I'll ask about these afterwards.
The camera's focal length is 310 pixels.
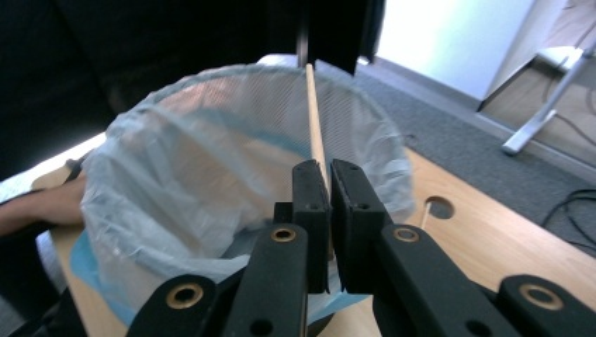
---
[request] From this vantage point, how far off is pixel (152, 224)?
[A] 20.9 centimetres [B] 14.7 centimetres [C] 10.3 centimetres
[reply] [A] 20.9 centimetres
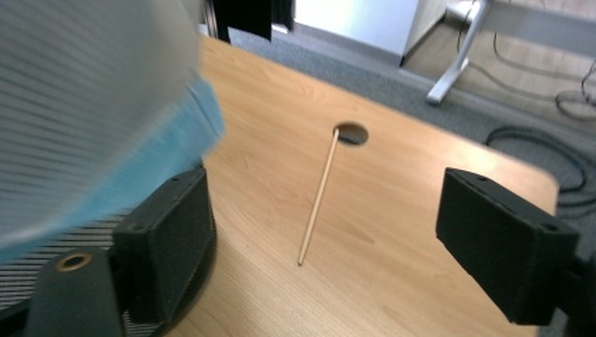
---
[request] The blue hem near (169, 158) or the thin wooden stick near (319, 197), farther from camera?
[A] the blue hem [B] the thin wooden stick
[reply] [B] the thin wooden stick
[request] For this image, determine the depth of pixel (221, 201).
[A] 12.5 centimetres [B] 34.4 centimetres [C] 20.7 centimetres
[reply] [B] 34.4 centimetres
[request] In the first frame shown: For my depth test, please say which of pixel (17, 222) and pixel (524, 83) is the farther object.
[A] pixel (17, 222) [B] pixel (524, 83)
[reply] [B] pixel (524, 83)
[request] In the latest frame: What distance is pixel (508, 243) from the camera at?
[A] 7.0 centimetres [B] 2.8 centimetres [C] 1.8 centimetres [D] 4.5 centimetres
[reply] [A] 7.0 centimetres
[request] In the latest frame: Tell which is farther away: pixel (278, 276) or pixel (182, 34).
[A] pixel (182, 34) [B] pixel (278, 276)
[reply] [B] pixel (278, 276)
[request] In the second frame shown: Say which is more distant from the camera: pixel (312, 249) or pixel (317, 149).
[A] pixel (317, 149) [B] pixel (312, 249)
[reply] [A] pixel (317, 149)
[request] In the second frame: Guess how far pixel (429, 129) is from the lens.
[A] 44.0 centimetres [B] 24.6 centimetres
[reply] [A] 44.0 centimetres
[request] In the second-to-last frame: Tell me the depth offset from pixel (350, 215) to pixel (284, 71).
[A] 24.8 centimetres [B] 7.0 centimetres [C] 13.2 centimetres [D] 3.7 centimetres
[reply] [A] 24.8 centimetres
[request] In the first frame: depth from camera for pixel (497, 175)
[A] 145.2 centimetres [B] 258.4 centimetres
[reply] [A] 145.2 centimetres
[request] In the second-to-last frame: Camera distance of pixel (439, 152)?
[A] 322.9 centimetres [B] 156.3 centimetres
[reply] [B] 156.3 centimetres
